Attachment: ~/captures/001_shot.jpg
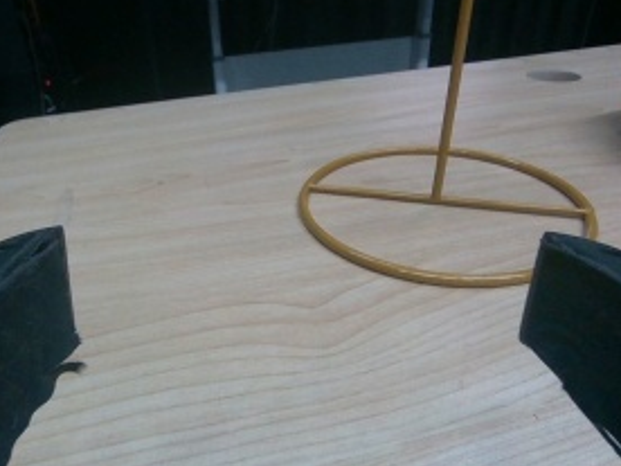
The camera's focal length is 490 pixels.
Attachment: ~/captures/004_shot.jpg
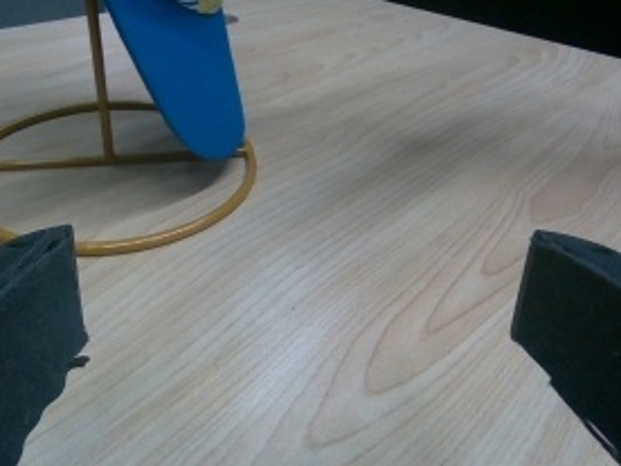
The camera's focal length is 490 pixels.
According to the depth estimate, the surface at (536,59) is 508mm from the camera.
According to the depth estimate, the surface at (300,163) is 287mm from the camera.
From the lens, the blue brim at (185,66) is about 218mm away.
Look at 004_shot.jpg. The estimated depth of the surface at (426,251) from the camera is 233mm.
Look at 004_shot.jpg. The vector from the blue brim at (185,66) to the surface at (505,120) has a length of 250mm.
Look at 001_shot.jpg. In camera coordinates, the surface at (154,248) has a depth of 259mm.
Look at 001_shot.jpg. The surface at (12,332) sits 67mm from the camera.
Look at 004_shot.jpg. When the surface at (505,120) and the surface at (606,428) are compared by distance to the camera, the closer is the surface at (606,428).
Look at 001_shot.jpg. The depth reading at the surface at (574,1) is 2358mm.
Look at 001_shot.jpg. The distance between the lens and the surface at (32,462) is 149mm.
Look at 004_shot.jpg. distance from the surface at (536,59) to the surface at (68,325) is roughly 534mm
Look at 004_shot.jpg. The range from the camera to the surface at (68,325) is 83mm.
